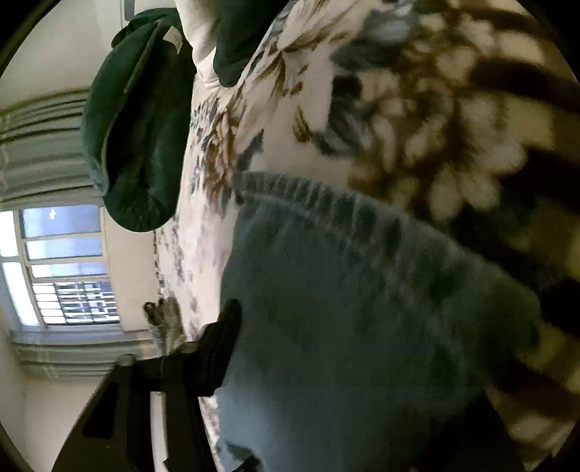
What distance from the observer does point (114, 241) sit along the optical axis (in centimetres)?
129.9

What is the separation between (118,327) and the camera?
1.534 metres

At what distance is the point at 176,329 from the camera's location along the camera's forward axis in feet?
2.297

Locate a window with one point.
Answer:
(62, 269)

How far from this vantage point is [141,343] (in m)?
1.616

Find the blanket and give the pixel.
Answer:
[508, 182]

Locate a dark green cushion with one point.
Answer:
(138,127)

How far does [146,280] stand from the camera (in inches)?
61.03

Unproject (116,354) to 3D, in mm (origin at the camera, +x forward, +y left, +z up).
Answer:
(1448, 1628, -1027)

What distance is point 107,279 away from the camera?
4.458 ft

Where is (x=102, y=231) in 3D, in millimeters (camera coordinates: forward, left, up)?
(1218, 1368, 104)

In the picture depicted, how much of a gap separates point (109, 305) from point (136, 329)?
35.5cm

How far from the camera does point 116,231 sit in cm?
128.6

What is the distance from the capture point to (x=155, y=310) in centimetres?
72.5
